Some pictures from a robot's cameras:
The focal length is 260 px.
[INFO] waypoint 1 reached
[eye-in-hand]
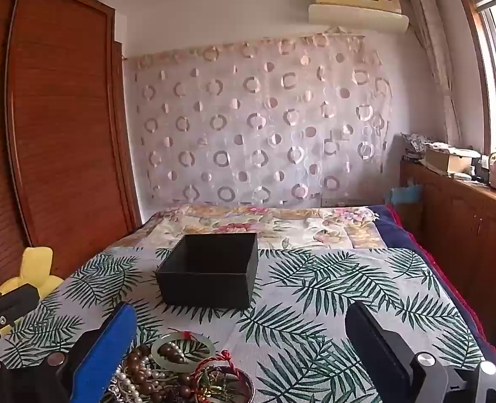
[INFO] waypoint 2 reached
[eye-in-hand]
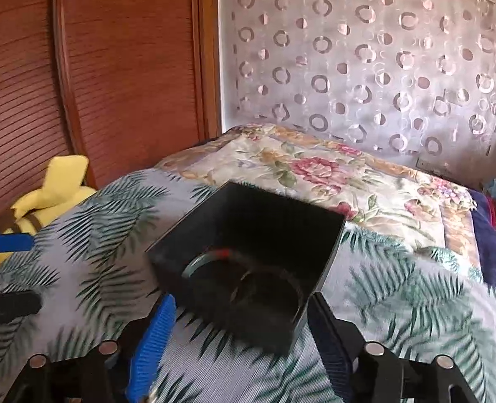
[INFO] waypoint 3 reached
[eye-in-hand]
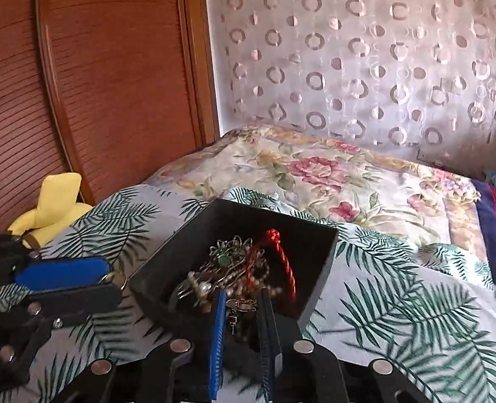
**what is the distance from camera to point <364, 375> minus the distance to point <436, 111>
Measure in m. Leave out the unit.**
-1.33

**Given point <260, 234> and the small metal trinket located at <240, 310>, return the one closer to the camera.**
small metal trinket located at <240, 310>

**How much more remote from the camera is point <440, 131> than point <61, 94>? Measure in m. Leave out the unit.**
0.81

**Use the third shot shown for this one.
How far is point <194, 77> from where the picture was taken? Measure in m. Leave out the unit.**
1.18

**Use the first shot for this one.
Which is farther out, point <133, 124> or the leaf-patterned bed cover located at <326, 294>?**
point <133, 124>

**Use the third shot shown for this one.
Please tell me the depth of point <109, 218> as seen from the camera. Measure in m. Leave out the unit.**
0.35

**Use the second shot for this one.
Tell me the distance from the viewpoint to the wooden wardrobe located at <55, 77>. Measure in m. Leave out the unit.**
0.60

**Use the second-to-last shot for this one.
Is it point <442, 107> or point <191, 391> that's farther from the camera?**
point <442, 107>

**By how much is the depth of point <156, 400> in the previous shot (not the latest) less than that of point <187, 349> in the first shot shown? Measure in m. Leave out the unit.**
0.12

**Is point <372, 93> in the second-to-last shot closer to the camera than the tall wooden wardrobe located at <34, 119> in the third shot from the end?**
No.

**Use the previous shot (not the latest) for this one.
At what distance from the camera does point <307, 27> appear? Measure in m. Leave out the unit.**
1.58

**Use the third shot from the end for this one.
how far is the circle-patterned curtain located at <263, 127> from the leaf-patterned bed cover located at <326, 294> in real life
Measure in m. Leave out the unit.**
1.92

